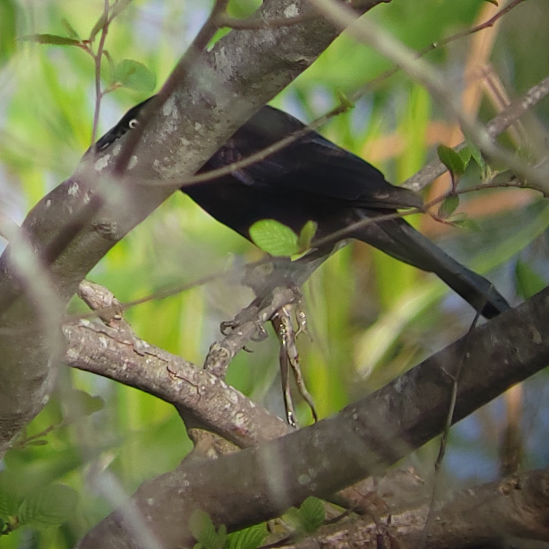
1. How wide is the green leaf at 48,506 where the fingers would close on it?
Maybe 0.8 in.
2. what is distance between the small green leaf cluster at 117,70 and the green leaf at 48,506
They're about 8.8 in apart.
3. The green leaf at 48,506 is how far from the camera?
The green leaf at 48,506 sits about 20.9 in away.
